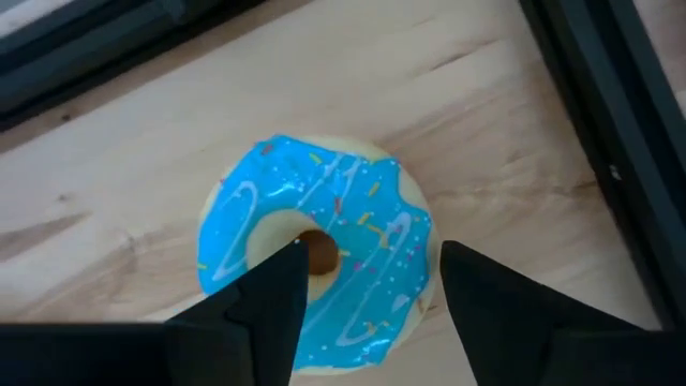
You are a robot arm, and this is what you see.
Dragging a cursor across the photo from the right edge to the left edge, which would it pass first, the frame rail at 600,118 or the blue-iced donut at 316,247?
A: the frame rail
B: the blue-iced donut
A

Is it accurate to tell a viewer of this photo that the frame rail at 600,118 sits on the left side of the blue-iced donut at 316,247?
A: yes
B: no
B

